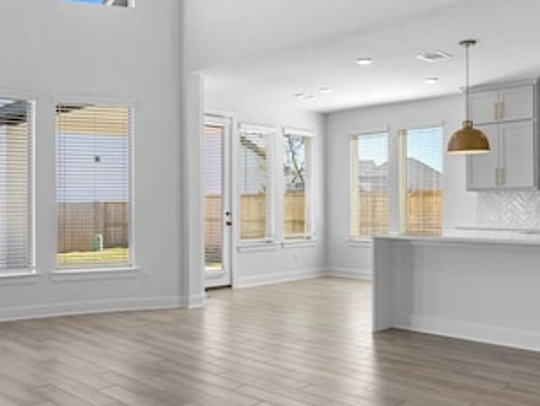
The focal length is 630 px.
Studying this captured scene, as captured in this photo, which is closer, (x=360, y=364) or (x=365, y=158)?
(x=360, y=364)

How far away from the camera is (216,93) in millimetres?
8570

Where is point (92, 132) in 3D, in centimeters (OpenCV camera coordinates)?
(-198, -79, 698)

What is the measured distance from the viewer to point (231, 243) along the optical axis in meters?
9.15

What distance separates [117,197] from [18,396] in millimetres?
3511

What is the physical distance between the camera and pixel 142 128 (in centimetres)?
718

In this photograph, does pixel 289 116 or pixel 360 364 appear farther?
pixel 289 116

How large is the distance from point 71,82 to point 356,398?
15.7 ft

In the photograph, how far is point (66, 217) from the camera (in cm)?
686

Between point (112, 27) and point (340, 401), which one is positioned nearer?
point (340, 401)

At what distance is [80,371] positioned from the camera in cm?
442

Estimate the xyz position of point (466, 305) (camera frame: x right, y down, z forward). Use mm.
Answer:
(1676, 879, 5373)

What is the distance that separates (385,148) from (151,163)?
413cm

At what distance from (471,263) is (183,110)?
12.3 ft

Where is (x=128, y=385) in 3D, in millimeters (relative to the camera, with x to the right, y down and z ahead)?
(-921, 1185, 4060)

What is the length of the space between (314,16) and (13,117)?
329 centimetres

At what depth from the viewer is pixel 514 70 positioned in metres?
7.13

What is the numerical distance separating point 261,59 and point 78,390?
3.98 m

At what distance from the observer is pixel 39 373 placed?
4.37 meters

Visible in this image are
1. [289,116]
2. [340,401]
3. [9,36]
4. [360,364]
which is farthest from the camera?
[289,116]

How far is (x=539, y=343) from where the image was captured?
16.1 feet

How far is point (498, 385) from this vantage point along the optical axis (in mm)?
4006

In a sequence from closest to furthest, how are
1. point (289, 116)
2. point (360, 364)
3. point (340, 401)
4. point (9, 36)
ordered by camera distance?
point (340, 401) < point (360, 364) < point (9, 36) < point (289, 116)
